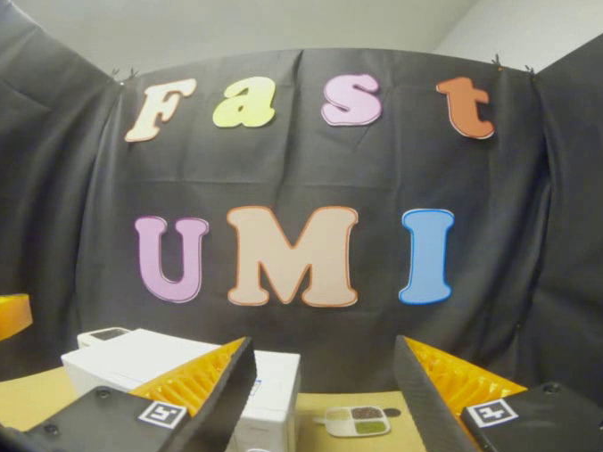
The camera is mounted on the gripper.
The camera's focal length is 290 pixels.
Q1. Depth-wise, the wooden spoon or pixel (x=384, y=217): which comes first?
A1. Not in the image.

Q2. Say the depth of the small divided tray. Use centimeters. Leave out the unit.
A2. 56.2

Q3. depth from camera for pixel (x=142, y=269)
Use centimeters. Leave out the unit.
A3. 83.5

